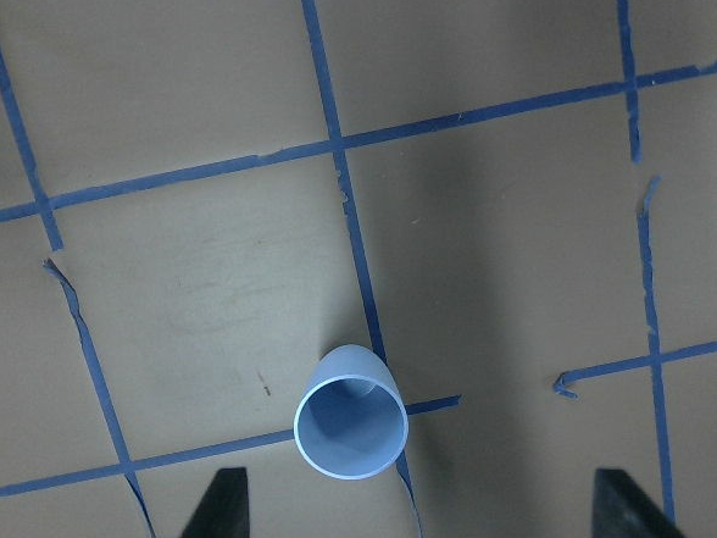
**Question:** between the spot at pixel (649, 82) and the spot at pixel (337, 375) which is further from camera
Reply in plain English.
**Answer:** That would be the spot at pixel (649, 82).

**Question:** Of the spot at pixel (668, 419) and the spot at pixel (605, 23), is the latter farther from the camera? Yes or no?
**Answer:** No.

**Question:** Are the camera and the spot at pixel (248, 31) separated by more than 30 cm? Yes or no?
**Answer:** Yes.

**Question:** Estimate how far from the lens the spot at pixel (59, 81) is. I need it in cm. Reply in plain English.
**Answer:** I'd say 44.0 cm.

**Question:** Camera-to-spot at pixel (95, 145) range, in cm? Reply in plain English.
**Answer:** That's 45.0 cm.

